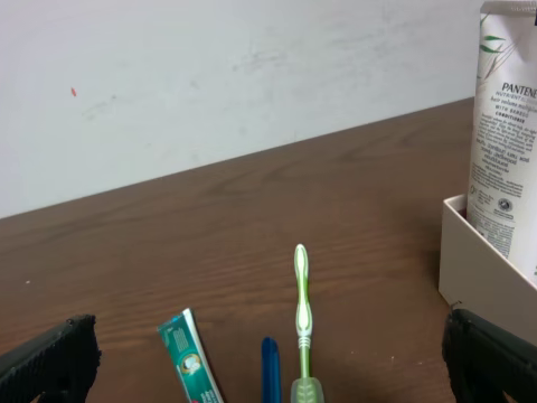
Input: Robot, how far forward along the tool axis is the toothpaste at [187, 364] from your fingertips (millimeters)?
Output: The toothpaste at [187, 364]: 123 millimeters.
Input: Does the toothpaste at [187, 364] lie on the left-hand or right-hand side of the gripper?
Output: Confirmed: left.
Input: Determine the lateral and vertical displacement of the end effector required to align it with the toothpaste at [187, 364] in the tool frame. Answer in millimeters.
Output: Move 58 millimeters left and 161 millimeters down.
